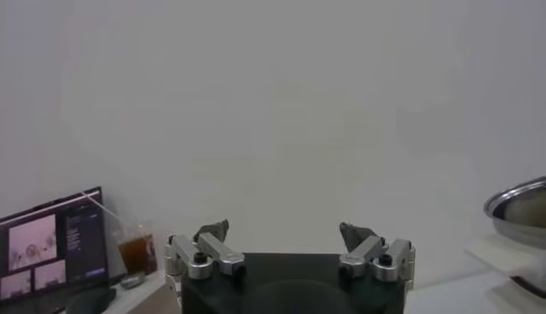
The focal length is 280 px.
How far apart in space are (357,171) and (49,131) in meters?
0.886

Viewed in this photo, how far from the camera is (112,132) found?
2.572ft

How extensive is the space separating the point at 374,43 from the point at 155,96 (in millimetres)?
575

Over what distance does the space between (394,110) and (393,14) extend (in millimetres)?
225

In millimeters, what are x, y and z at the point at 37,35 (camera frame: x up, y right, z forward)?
(364, -702, 825)

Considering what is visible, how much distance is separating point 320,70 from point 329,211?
0.340m

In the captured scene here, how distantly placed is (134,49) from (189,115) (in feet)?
0.819

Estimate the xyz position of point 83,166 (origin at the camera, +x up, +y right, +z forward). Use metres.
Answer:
(-0.025, -0.553, 0.804)

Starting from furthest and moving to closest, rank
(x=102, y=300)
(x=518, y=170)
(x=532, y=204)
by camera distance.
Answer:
(x=518, y=170)
(x=102, y=300)
(x=532, y=204)

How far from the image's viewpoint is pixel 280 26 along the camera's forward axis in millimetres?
696

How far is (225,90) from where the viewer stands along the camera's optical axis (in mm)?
721

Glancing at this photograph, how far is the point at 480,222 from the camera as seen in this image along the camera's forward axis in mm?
617

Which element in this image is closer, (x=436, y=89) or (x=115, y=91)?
(x=436, y=89)

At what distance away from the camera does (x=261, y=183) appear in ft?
2.310

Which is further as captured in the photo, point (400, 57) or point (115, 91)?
point (115, 91)

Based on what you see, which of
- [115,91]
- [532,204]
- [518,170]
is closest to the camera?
[532,204]

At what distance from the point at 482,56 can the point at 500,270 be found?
0.542 m

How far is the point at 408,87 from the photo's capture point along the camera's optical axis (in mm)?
644

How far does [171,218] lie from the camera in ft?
2.460

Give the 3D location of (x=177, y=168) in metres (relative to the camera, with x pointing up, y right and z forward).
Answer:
(-0.028, -0.257, 0.746)

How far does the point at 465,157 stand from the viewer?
24.47 inches

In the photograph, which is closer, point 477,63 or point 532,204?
point 532,204

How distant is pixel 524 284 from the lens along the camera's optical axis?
30.2cm
